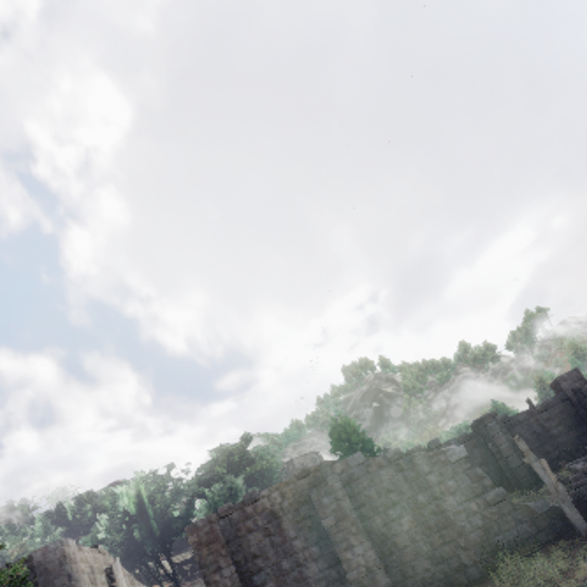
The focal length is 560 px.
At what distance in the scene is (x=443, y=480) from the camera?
21.7m

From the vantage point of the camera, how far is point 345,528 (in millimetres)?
20968

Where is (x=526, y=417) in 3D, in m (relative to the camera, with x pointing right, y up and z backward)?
(12.28, -6.92, -31.45)

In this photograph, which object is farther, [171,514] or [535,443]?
[171,514]

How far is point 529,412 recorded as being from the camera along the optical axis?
3155cm

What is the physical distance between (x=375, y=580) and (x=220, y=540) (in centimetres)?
589

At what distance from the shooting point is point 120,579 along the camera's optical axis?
2556 centimetres

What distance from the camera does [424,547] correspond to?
20.8m

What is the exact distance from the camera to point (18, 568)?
12509 millimetres

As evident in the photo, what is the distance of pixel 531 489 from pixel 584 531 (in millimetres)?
10690

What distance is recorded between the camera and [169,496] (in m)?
64.2

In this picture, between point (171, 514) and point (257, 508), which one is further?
point (171, 514)

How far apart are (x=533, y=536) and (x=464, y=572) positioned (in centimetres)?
273

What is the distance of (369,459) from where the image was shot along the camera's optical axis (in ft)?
73.3

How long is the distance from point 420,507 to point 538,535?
13.2ft

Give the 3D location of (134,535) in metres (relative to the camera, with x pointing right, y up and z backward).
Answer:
(-16.11, -24.48, -53.81)

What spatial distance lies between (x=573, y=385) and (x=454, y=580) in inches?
610

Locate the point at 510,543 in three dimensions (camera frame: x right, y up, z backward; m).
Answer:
(7.57, -9.08, -20.57)

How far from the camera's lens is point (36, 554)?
2094 cm

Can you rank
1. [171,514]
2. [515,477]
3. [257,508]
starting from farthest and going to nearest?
1. [171,514]
2. [515,477]
3. [257,508]

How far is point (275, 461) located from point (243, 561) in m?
44.1

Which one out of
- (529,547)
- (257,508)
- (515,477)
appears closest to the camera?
(529,547)

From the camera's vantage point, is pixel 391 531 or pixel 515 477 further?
pixel 515 477
